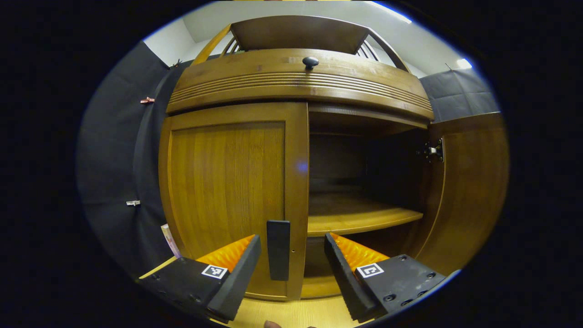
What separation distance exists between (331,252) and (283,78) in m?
0.266

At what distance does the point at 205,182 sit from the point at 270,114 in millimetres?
158

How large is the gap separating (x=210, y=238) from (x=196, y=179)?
0.406 ft

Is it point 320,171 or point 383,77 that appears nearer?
point 383,77

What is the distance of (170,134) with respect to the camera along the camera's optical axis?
0.637ft

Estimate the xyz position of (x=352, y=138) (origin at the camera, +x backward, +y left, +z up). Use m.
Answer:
(-0.556, -0.256, 0.134)

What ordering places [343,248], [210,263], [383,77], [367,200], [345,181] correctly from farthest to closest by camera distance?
[345,181] → [367,200] → [383,77] → [343,248] → [210,263]

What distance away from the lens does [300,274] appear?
0.204 metres

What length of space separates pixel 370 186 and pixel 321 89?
1.494 ft

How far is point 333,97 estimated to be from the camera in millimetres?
191

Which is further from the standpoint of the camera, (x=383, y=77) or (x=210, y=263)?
(x=383, y=77)

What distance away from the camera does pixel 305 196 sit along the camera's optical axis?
20.0 cm

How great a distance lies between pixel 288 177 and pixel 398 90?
28.5 centimetres

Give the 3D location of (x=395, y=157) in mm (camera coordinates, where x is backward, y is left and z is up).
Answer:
(-346, -305, 31)

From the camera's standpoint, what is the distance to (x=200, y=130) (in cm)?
19.9

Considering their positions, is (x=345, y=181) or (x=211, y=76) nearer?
(x=211, y=76)

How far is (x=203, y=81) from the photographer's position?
0.632 ft

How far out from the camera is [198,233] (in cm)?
20.4

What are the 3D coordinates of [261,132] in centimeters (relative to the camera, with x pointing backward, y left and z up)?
(-20.0, 4.2, 5.6)

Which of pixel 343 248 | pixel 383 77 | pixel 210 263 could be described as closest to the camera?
pixel 210 263

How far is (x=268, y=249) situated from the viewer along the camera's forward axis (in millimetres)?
169

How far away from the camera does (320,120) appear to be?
0.931ft

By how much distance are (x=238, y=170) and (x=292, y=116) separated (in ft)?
0.384
